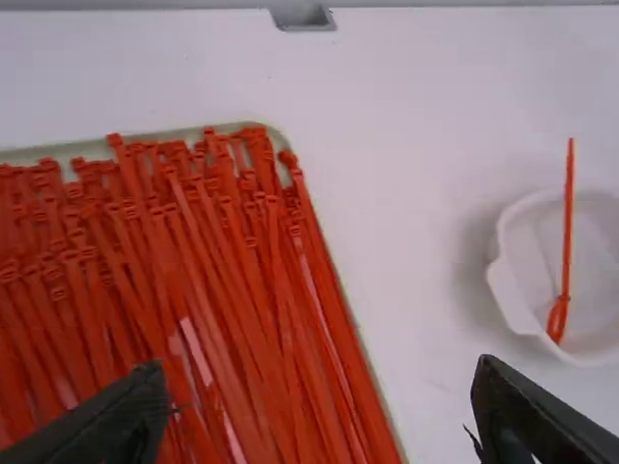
1. I'd like the distance from the camera to the surface at (412, 67). Answer in m.
0.42 m.
2. Find the depth of the surface at (293, 212). Answer in m.
0.30 m.
3. Looking at this photo, is the surface at (41, 334) or the surface at (148, 174) farther from where the picture was taken?
The surface at (148, 174).
4. Give me the range from the camera to the surface at (228, 401). Answer in m.
0.24 m.
5. quick q: the surface at (327, 126) under 0.2 m from the cam? True or false?
False.
6. Is the camera more than 0.42 m away from the surface at (334, 444)? True or false?
False.
7. Measure how far the surface at (334, 444) and the surface at (412, 67) are from each other. Answer in m.
0.37 m.
